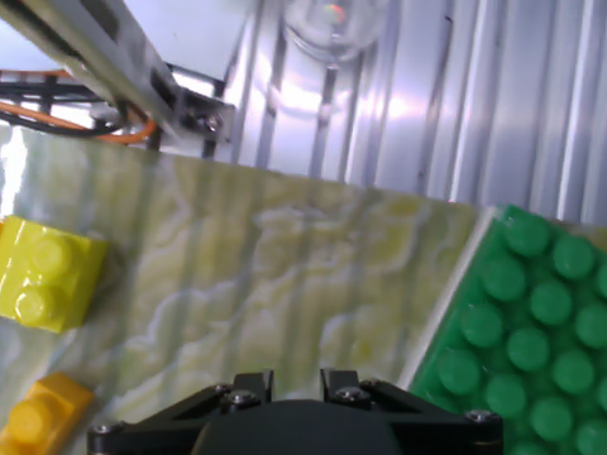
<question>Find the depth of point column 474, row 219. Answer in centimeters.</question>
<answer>In this image, the depth of point column 474, row 219 is roughly 41.8 cm.</answer>
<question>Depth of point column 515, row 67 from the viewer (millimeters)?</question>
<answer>The camera is separated from point column 515, row 67 by 427 mm.</answer>
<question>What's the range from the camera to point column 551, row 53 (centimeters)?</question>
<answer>Measured from the camera, point column 551, row 53 is 42.9 cm away.</answer>
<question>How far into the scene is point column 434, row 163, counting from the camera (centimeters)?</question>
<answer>The range from the camera to point column 434, row 163 is 42.1 cm.</answer>
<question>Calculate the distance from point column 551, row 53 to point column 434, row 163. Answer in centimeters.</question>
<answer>As the crow flies, point column 551, row 53 to point column 434, row 163 is 12.3 cm.</answer>
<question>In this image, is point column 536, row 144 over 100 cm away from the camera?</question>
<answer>no</answer>
